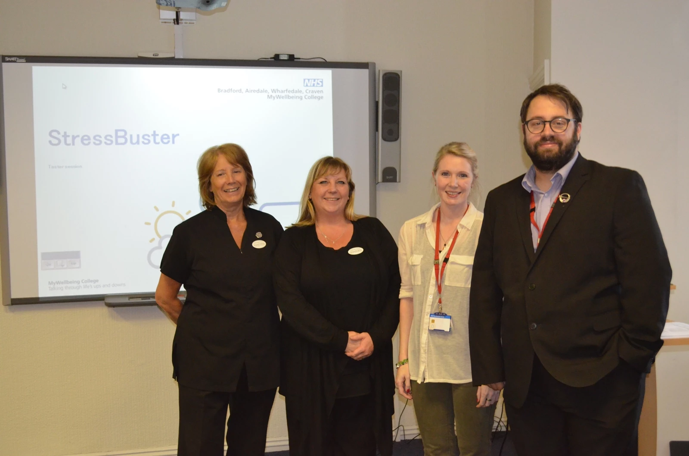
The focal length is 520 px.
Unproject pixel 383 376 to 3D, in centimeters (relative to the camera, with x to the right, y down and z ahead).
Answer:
(16, 60, 213)

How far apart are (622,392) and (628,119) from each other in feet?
6.84

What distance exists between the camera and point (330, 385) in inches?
81.8

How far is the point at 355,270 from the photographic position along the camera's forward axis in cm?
209

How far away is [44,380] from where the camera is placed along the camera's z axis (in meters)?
3.15

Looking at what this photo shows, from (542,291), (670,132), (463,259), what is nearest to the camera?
(542,291)

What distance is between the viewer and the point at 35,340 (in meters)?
3.14

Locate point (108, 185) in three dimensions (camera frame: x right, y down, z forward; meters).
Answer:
(-1.41, -0.25, 3.13)

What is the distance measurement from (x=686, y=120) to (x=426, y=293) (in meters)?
2.12

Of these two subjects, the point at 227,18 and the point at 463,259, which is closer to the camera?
the point at 463,259

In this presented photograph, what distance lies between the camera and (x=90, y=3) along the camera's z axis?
313 centimetres

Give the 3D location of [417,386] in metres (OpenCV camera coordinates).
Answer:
(0.28, 0.61, 2.02)

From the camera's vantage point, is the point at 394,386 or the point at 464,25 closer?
the point at 394,386

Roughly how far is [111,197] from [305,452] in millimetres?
1931

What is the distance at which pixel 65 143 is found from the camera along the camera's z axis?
3.09 meters

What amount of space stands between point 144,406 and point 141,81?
200 cm

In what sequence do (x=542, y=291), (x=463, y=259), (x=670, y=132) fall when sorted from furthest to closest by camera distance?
1. (x=670, y=132)
2. (x=463, y=259)
3. (x=542, y=291)

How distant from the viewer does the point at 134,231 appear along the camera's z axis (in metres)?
3.16

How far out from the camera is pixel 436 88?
3475 millimetres

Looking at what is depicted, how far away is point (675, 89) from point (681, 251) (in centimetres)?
93

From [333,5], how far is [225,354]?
7.72ft

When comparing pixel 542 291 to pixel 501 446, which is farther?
pixel 501 446

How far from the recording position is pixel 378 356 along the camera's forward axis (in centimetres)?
212
